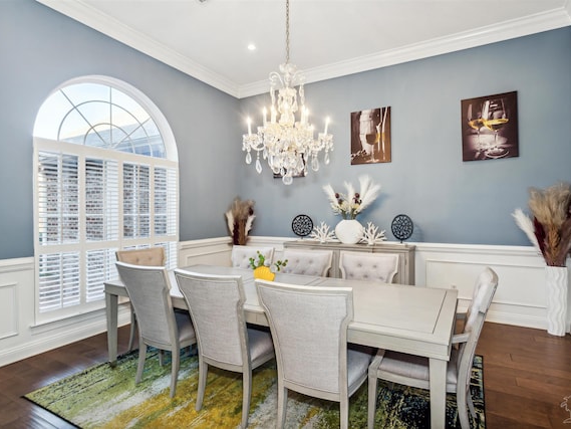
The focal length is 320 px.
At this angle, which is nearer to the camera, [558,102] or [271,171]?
[558,102]

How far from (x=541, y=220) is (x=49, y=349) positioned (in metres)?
4.95

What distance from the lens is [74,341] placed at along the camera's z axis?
10.6 feet

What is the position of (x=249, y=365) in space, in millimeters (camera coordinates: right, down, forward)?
(-216, 908, 1909)

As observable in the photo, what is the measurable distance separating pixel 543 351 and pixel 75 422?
148 inches

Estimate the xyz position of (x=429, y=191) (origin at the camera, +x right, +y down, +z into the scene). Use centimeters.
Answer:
(181, -29, 390)

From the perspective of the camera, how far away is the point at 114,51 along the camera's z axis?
11.6ft

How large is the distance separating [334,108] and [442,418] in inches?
155

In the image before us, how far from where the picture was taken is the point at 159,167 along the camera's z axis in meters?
4.05

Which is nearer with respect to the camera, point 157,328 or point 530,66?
point 157,328

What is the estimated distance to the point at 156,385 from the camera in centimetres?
239

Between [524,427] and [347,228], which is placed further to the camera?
[347,228]

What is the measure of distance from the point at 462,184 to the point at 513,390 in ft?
7.42

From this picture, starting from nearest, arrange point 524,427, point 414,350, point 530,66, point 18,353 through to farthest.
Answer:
point 414,350, point 524,427, point 18,353, point 530,66

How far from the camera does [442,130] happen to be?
383cm

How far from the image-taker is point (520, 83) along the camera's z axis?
11.3ft

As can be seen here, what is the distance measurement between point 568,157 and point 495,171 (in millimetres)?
671

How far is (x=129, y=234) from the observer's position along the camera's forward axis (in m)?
3.70

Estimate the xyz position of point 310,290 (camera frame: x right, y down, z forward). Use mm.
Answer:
(122, 366, 1507)

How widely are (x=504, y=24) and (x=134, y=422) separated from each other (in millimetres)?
4942

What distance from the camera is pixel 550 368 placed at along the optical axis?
98.4 inches

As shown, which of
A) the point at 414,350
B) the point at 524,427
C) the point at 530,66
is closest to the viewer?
the point at 414,350

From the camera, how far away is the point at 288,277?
9.13 feet
